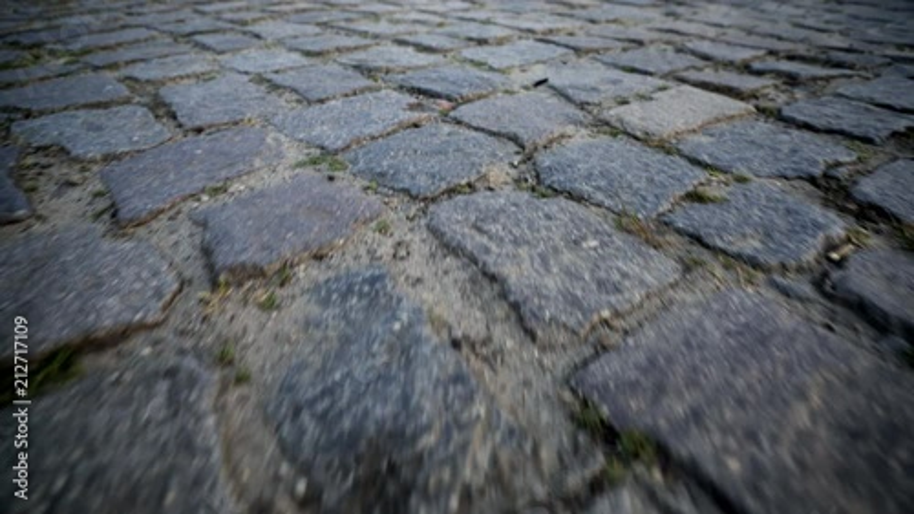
The dark gray stone block at column 552, row 257 lies at roughly thirty-five centimetres from the camera.
